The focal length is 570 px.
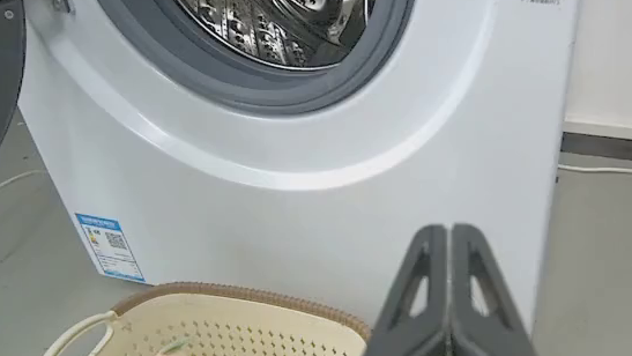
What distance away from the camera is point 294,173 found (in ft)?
2.062

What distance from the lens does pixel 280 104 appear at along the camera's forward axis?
0.594 m

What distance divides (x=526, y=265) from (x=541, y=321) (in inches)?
8.51

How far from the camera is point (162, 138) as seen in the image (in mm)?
676

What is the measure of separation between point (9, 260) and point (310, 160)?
0.628 metres

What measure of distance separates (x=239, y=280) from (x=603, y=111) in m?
0.692

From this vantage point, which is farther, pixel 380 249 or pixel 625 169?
pixel 625 169

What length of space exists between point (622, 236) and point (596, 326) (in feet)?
0.683

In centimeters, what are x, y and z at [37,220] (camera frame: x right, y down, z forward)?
(-47.2, 7.5, 108.3)

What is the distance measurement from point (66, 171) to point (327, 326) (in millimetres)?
389

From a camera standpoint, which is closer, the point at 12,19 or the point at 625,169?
the point at 12,19

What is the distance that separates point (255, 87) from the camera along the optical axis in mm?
606

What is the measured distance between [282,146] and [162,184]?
0.558 feet

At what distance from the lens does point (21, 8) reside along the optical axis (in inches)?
23.91

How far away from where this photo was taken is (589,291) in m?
0.746

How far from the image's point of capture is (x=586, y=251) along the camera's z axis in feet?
2.676

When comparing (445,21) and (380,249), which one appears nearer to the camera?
(445,21)

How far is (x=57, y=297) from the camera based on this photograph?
90.4cm

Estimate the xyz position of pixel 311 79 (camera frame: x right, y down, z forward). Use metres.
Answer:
(-0.003, -0.095, 0.564)

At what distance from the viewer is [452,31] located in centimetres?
47.1

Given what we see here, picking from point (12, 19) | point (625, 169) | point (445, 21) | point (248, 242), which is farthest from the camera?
point (625, 169)

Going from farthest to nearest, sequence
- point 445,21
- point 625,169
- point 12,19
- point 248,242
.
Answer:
1. point 625,169
2. point 248,242
3. point 12,19
4. point 445,21

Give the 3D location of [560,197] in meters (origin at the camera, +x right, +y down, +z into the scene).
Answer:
(0.425, 0.031, 0.932)
